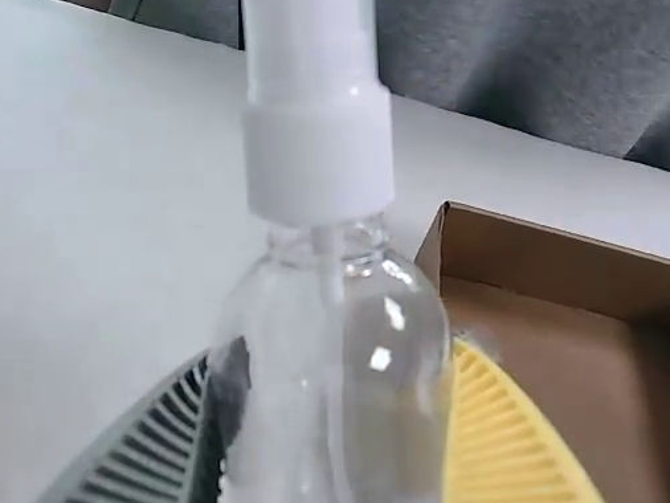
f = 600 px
If you stretched a string from the spot at (23, 187) straight to the spot at (403, 437), how long would it be? No need to be exact. Reply in plain English.
Straight-line distance, the spot at (23, 187) to the spot at (403, 437): 27cm.
How much distance separates the camera from the spot at (61, 93)? No need to be exact. Reply in plain English.
The image puts the spot at (61, 93) at a depth of 35cm.
If I'm looking through this camera, how far away is the spot at (138, 358)? No need to be exact. Reply in plain English.
The range from the camera to the spot at (138, 358) is 26cm.
Compare the spot at (232, 217) with the spot at (126, 315): which one is closer to the camera? Reply in plain English.
Comparing the spot at (232, 217) and the spot at (126, 315), the smaller distance from the camera belongs to the spot at (126, 315).
how much farther is the spot at (23, 187) compared to the spot at (403, 437)
No need to be exact. Reply in plain English.
Along the optical axis, the spot at (23, 187) is offset behind the spot at (403, 437) by 20cm.
Estimate how far from the lens the spot at (125, 254) is. No need to be exact. Reply in plain English.
The spot at (125, 254) is at a depth of 29cm.
Estimate, in the real 3D scene, the distance from the spot at (61, 93) to the spot at (232, 217). No need to be exact. Reply in plain English.
Measured point to point, the spot at (61, 93) and the spot at (232, 217) are 14cm apart.
How far is the spot at (126, 315) located from the spot at (138, 358)? No need to be exact. Reply in plain English.
The distance separating the spot at (126, 315) and the spot at (138, 358) is roughly 2cm.
